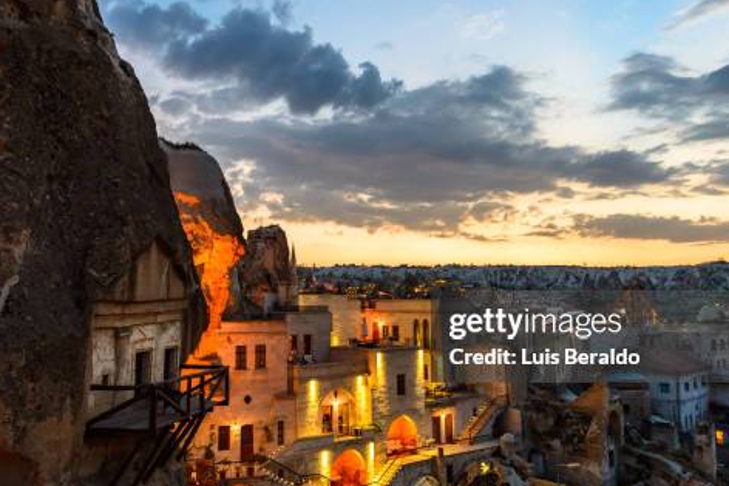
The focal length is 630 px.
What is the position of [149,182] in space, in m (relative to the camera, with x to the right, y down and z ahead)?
(-5.24, -1.46, 15.04)

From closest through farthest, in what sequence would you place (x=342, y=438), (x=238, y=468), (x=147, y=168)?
(x=147, y=168) → (x=238, y=468) → (x=342, y=438)

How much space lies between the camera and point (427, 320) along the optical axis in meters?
59.2

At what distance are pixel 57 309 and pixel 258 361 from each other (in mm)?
30309

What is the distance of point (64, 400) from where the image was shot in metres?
11.9

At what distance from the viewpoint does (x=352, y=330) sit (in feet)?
198

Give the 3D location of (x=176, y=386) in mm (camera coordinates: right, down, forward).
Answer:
(-5640, 4314, 18719)

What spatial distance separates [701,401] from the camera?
77.4 meters

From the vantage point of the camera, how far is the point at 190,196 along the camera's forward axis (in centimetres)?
3735

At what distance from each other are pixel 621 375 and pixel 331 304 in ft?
122

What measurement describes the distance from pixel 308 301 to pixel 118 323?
4627cm

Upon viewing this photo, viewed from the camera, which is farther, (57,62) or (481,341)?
(481,341)

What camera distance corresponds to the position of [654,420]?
67109 millimetres

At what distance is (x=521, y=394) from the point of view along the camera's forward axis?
2401 inches

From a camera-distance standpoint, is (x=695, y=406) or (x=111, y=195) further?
(x=695, y=406)

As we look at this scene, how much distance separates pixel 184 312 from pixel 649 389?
67.9m

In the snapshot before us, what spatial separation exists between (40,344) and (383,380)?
125 ft

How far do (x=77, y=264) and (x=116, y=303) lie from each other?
191 centimetres

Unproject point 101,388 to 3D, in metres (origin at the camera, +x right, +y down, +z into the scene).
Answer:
(-5.64, 3.11, 13.30)

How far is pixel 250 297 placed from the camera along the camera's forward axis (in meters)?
52.3

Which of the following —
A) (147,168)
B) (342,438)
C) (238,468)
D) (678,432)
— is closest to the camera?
(147,168)

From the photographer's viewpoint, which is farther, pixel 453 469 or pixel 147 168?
pixel 453 469

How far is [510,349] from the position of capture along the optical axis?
61244mm
